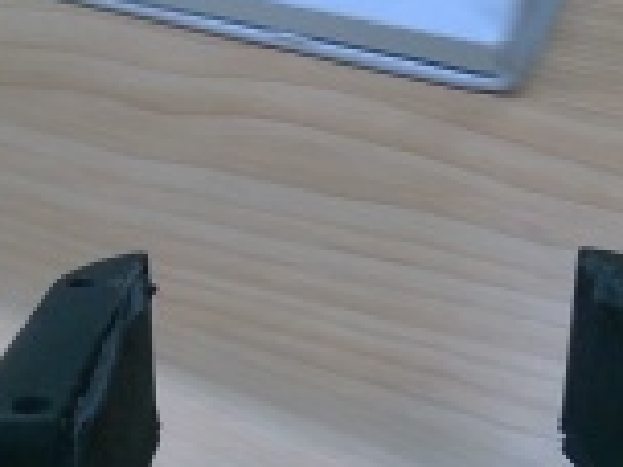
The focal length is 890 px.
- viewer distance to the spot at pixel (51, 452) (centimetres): 6.8
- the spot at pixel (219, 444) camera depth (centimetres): 17.2
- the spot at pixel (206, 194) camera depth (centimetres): 21.0
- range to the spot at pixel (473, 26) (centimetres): 21.7
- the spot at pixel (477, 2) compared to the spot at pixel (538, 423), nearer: spot at pixel (538, 423)
